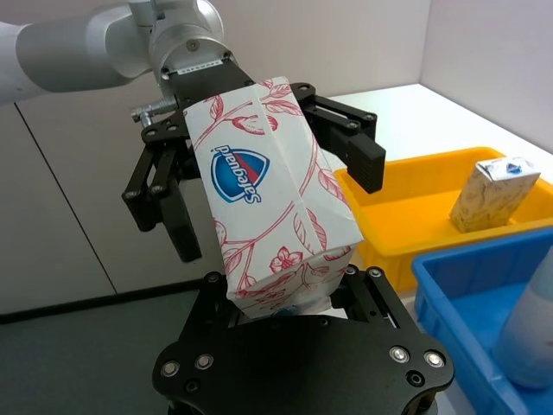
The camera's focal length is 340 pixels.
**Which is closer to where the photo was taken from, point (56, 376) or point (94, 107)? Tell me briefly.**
Point (94, 107) sits closer.

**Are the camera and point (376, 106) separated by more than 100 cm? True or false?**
False.

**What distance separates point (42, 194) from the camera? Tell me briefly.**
Point (42, 194) sits about 100.1 cm away.

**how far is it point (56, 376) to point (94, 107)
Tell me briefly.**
They're about 90.1 cm apart.

